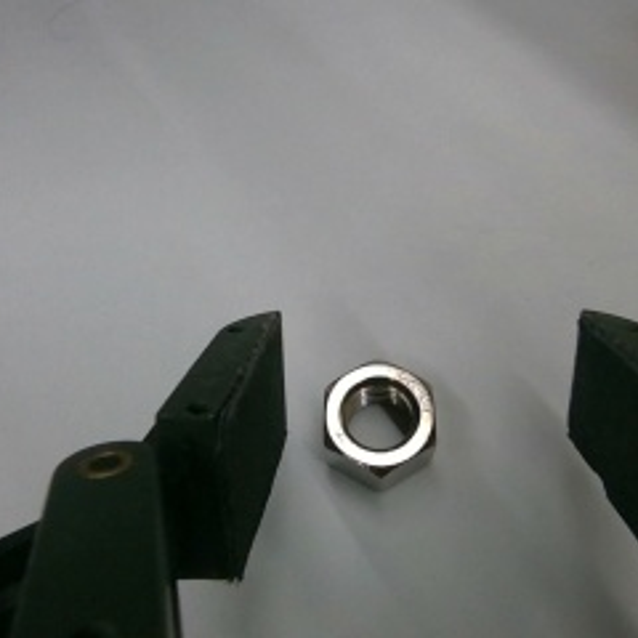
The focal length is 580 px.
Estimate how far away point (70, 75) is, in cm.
17.6
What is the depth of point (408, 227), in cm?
14.4
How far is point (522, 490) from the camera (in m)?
0.110
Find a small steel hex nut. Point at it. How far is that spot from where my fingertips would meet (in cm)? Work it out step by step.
Where the fingertips would meet: at (426, 352), depth: about 11.2 cm
Small steel hex nut: at (376, 384), depth: about 11.6 cm
Forward = object depth - fingertip depth = 11.6 - 11.2 = 0.4 cm
Right of the fingertips: about -1.0 cm
Down from the fingertips: about 0.7 cm
Total distance = sqrt(forward^2 + right^2 + down^2) = sqrt(0.4^2 + (-1.0)^2 + 0.7^2) = 1.3 cm
